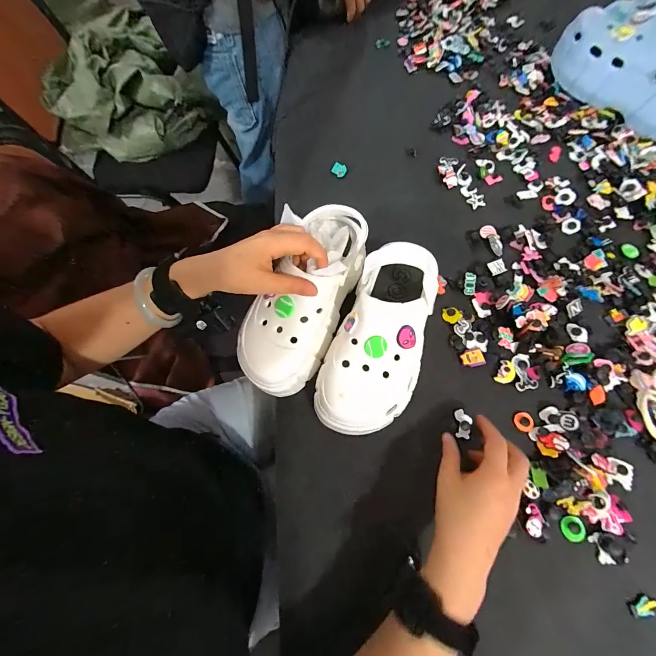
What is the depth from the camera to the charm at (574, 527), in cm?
34.0
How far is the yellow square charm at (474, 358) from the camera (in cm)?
40.6
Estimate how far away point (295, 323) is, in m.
0.329
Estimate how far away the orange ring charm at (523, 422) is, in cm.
37.9
